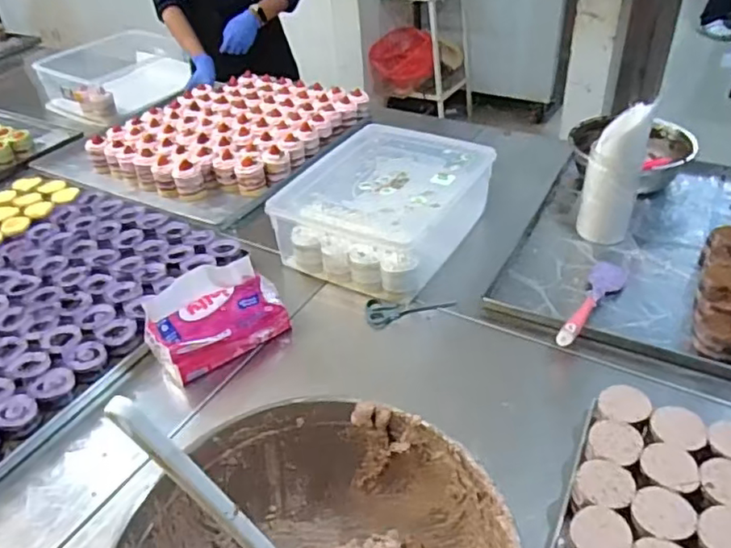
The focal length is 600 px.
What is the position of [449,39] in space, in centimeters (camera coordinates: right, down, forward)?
(37.6, -104.9, 268.1)

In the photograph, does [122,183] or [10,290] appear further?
[122,183]

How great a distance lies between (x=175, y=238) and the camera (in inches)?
42.57

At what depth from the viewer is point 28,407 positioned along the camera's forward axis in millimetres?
804

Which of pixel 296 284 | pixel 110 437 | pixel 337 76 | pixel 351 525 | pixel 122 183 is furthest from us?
pixel 337 76

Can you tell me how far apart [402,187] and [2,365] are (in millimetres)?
667

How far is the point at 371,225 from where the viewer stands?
0.950 m

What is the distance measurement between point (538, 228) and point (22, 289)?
905mm

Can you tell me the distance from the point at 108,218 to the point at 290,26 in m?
1.879

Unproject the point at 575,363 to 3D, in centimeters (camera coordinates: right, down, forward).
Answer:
(29.9, 12.7, 85.5)

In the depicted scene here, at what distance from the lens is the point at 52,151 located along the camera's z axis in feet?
4.939

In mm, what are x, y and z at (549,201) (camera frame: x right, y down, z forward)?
(367, -146, 1203)

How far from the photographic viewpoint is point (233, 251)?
105.8cm

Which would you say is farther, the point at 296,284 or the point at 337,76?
the point at 337,76

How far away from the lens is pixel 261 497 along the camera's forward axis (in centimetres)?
66.5

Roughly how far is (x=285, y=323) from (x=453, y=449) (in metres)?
0.439

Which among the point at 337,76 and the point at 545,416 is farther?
the point at 337,76

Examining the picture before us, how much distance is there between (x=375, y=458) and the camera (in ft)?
2.047

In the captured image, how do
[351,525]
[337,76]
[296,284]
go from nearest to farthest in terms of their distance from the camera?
[351,525], [296,284], [337,76]

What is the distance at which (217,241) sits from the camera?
1082 millimetres

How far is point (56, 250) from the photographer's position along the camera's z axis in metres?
1.083

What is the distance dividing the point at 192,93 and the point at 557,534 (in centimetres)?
138.8

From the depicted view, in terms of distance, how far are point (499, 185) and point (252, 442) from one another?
1005 mm
